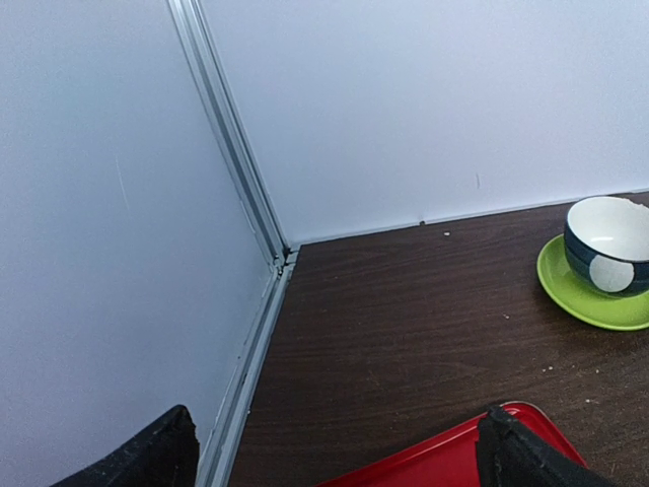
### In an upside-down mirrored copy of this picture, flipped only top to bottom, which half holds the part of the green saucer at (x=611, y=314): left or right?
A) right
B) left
A

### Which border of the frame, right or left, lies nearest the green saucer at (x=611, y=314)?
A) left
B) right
B

